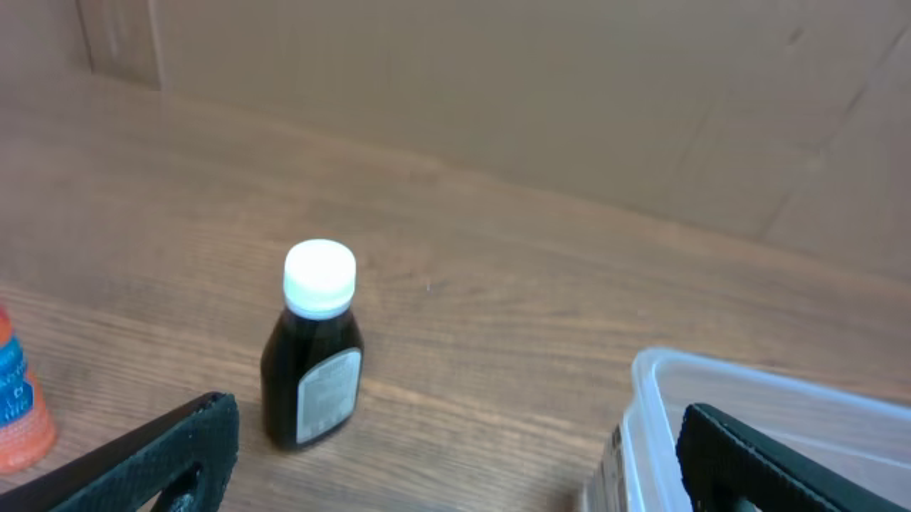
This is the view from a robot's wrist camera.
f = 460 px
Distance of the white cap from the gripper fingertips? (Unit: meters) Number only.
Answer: 0.119
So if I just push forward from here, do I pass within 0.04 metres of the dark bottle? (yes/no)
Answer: No.
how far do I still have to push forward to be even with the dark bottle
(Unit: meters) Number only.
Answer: 0.093
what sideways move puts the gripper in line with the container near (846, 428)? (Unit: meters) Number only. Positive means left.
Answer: -0.188
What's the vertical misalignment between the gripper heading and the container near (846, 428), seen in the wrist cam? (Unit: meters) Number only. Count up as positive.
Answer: -0.099
